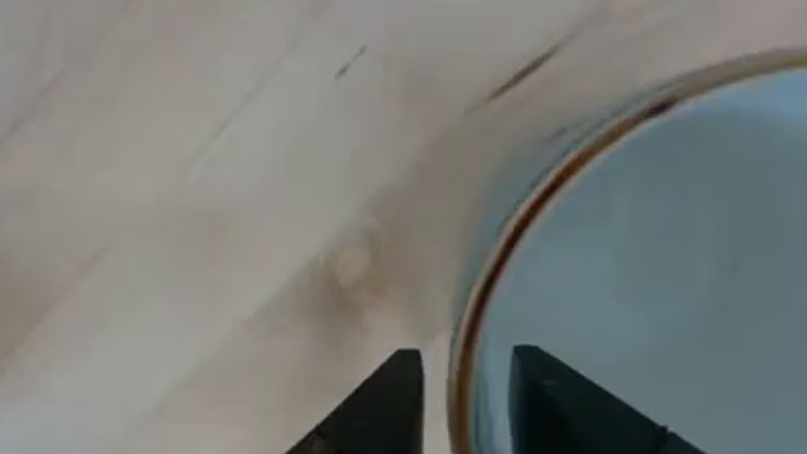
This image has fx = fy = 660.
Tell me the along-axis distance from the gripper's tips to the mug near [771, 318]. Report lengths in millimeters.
65 mm
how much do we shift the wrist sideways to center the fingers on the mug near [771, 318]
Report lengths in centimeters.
9.3 cm to the right
